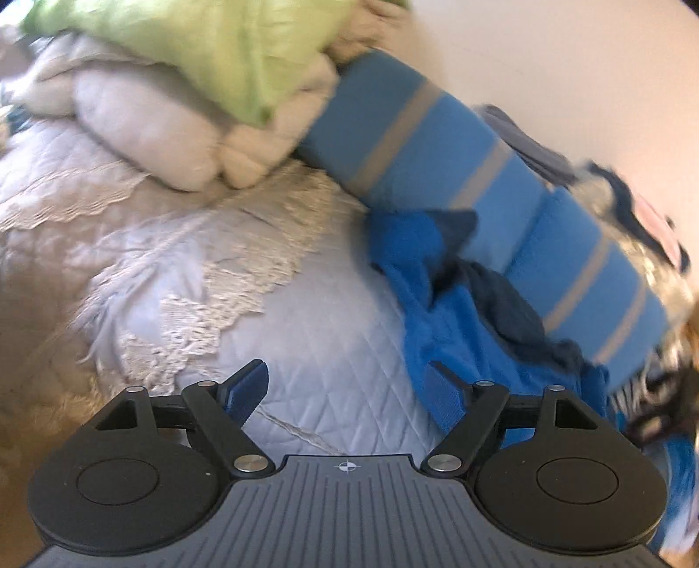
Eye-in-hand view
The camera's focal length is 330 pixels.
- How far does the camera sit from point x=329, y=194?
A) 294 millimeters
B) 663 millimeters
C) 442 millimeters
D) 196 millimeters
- B)
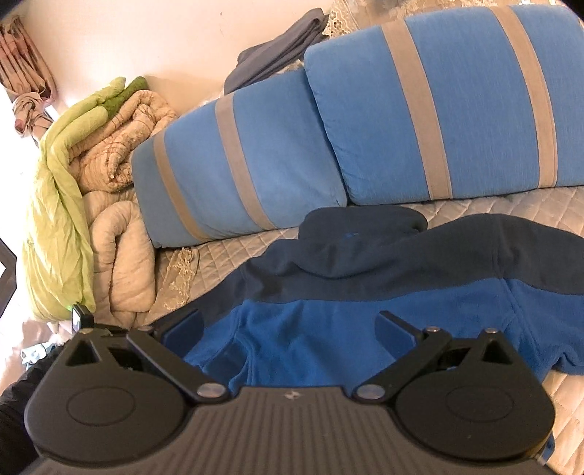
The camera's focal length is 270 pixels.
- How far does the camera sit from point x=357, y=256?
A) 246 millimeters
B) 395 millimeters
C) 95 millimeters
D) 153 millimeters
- B)
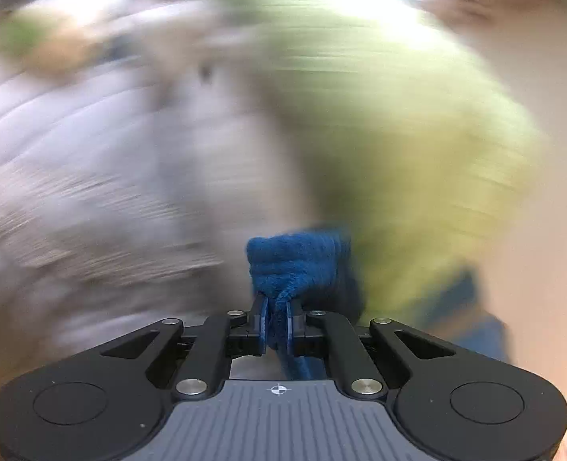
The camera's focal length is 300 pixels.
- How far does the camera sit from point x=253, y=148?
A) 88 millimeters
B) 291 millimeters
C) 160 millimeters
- B)
